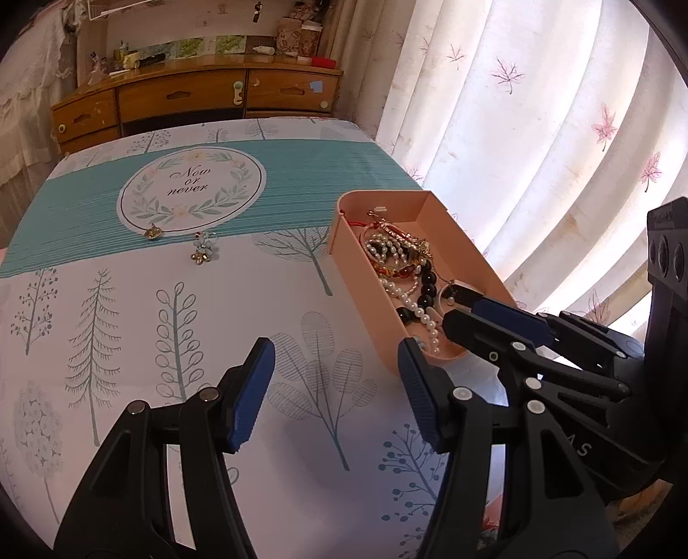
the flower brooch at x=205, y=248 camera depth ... 9in
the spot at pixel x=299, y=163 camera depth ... 14in
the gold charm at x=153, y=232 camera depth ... 9in
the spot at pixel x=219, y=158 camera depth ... 13in
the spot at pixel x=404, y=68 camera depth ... 22in
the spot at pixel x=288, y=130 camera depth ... 17in
